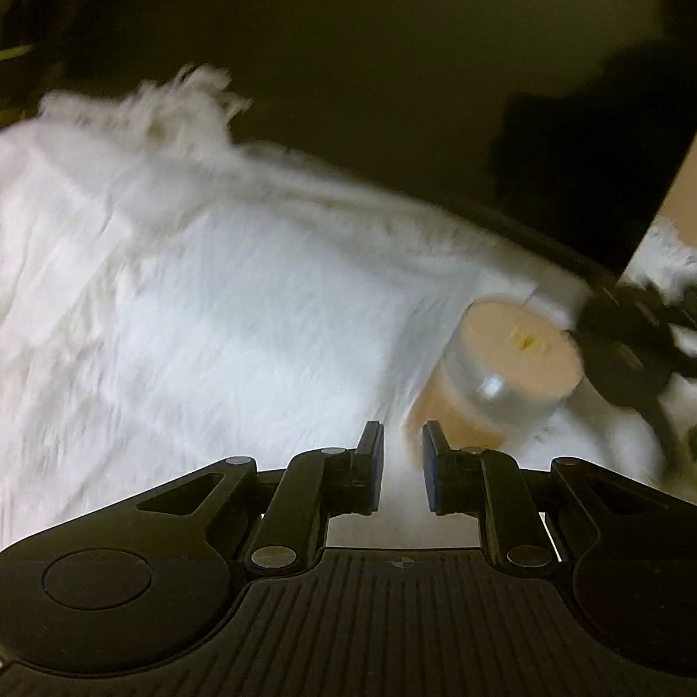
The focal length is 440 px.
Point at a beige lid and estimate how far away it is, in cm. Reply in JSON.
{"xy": [510, 339], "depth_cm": 22.4}
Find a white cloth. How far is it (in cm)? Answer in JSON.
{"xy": [156, 300], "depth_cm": 25.5}
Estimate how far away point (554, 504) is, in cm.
8.4
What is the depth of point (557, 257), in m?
0.34
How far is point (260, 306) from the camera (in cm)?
27.3
